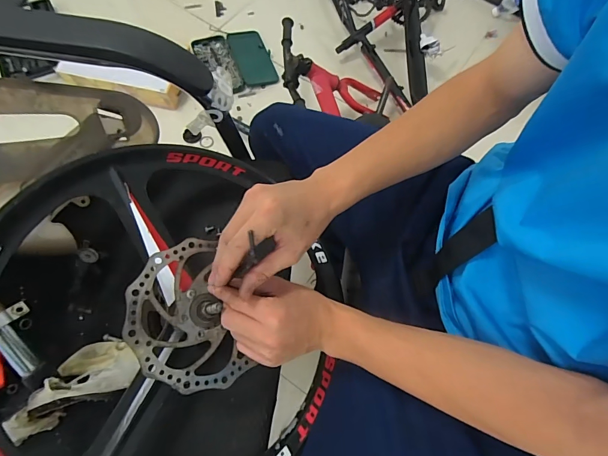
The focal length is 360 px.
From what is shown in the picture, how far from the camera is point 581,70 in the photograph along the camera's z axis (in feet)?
0.80

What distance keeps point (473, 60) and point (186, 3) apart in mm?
1102

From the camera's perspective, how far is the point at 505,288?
36.7 centimetres

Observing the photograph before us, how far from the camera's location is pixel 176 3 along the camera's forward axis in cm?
133.5

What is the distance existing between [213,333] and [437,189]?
1.114ft

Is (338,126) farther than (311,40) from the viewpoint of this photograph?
No

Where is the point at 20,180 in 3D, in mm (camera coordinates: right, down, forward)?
(-297, -50, 386)

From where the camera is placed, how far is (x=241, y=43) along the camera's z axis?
4.149 feet

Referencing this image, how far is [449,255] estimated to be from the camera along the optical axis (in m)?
0.38

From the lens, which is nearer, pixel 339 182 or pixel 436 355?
pixel 436 355

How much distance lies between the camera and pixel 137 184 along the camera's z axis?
0.43m

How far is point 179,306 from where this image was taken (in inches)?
14.37

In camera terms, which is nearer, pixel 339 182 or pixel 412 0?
pixel 339 182

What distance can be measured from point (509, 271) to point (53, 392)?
0.47 m

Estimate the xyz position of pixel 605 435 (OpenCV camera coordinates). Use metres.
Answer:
(0.206, 0.141, 0.236)

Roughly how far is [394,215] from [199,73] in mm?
302

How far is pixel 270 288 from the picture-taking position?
0.38 metres

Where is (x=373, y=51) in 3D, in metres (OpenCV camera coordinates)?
(0.246, -0.626, 1.253)

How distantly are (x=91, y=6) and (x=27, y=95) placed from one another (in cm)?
124.9

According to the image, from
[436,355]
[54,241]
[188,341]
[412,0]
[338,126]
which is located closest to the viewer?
[436,355]

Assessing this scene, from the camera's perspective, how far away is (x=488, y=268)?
1.229 ft

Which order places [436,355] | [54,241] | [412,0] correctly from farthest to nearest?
[412,0], [54,241], [436,355]

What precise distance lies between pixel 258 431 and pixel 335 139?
425mm
